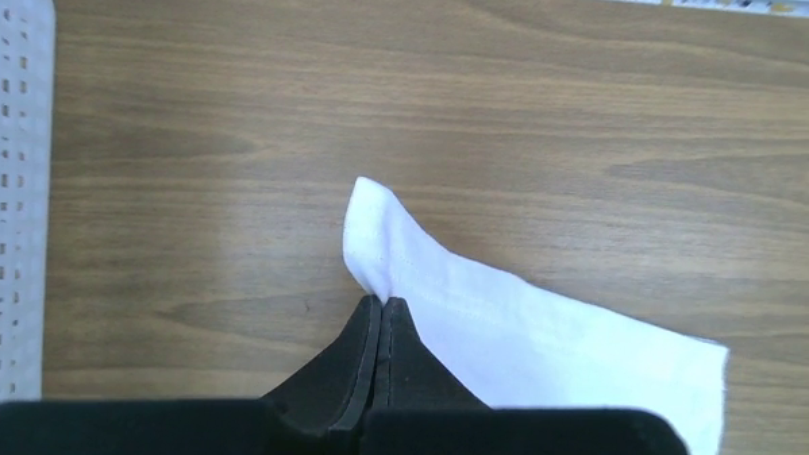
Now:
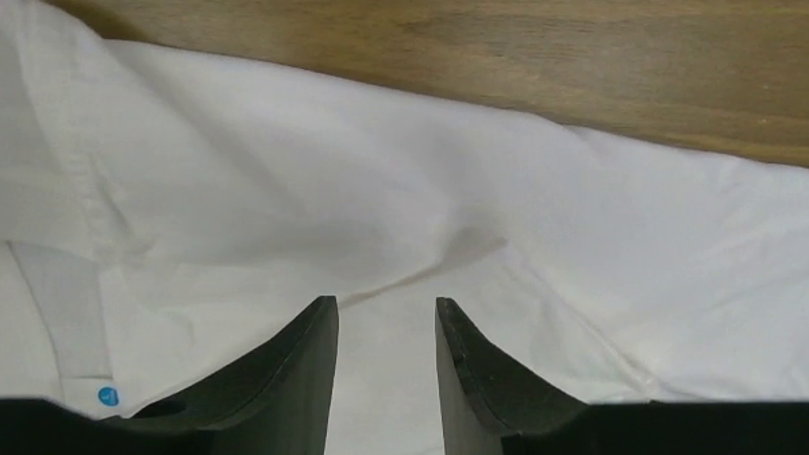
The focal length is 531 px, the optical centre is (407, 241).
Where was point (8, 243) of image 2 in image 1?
out of view
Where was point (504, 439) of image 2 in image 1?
on the gripper
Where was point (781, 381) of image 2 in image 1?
out of view
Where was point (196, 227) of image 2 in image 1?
out of view
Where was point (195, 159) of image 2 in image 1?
out of view
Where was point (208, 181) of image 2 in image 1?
out of view
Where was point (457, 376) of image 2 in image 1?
on the gripper
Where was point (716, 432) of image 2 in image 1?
on the gripper
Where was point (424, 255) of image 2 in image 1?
out of view
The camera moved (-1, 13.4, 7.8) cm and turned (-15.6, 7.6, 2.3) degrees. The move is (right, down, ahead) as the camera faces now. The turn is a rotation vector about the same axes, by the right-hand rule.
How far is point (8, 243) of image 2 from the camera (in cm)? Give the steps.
In image 1: out of view, so can't triangulate
Depth by eye ≈ 18.3 cm
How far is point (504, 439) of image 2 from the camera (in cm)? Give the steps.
In image 1: it moves with the camera, so can't triangulate
Depth by eye ≈ 4.5 cm
